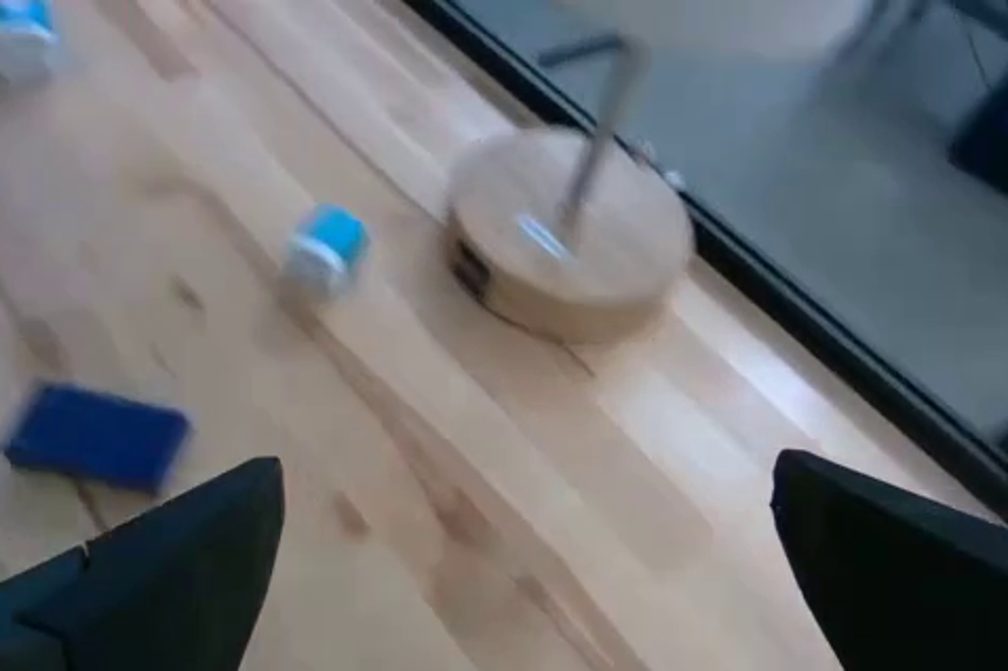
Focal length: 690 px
the blue block near (95, 435) depth from viewpoint:
274 mm
true width of the blue block near (95, 435):
35 mm
the blue block near (95, 435) measured length:
62 mm
